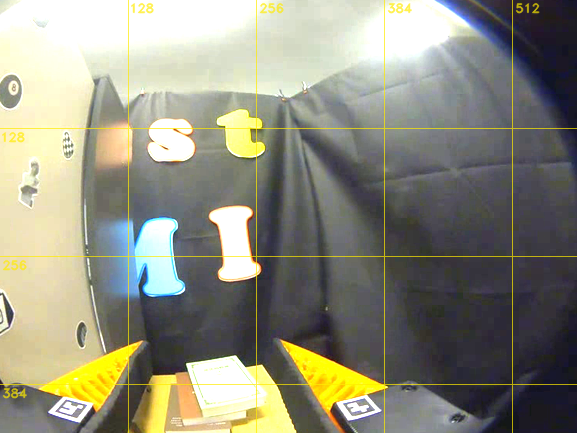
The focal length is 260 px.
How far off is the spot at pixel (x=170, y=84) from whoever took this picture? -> ~83.9 centimetres
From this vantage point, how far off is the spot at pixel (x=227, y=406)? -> ~38.9 centimetres
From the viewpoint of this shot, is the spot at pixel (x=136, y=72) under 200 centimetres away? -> Yes
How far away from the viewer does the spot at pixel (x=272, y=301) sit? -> ~83.7 centimetres
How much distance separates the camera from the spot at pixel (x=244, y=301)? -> ~79.4 centimetres
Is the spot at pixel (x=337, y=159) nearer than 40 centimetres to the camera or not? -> No
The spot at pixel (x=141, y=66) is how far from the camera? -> ~79.4 centimetres
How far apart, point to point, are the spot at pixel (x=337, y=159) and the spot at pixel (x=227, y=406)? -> ~87.4 centimetres
